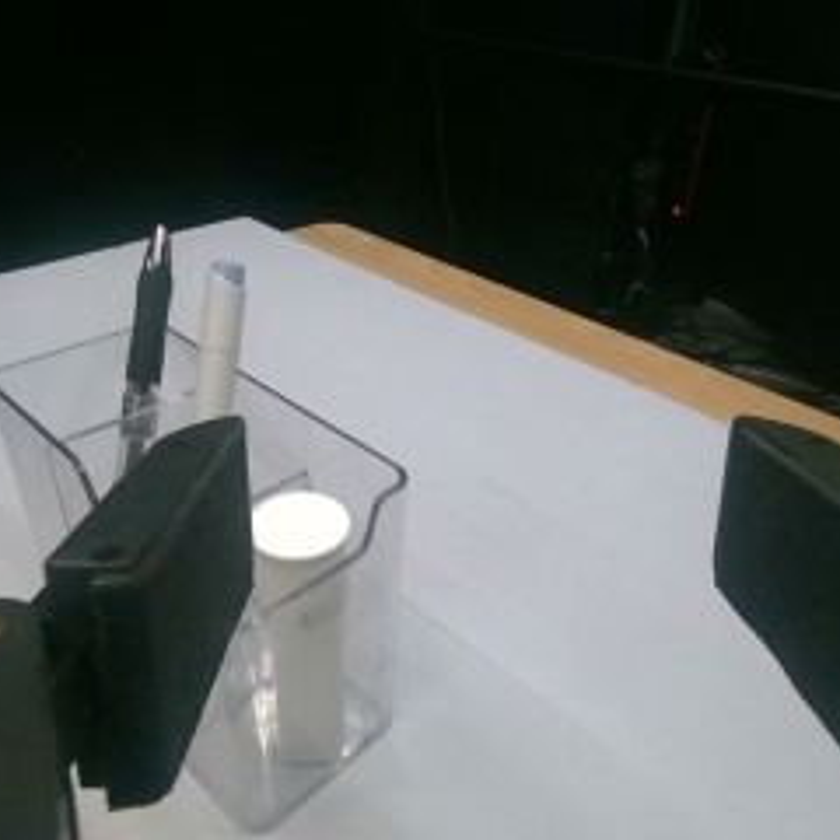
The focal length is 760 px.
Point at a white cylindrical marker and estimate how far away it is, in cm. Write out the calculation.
Position in the image: (299, 519)
Opposite edges: (301, 491), (301, 761)
Apparent size = 761 - 491 = 270 px
Real size ≈ 7.7 cm
Distance from the camera = focal length × real size / apparent size = 760 × 7.7 / 270 = 21.7 cm
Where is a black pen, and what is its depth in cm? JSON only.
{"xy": [155, 274], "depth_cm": 26.0}
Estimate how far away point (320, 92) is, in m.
1.329
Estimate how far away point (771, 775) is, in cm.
24.6
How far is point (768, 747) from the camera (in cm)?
25.5
